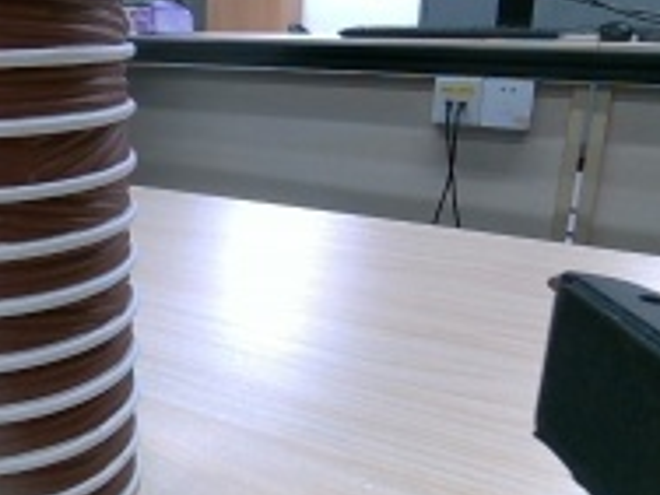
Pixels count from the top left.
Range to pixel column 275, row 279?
41.8 cm.
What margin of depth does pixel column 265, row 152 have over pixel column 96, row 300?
145.7 cm.
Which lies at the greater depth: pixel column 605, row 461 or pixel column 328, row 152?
Pixel column 328, row 152.
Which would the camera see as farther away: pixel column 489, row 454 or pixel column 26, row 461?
Pixel column 489, row 454.
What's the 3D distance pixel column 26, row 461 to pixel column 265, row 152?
149.0 cm.
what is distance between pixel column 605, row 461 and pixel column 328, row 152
152.1 cm.
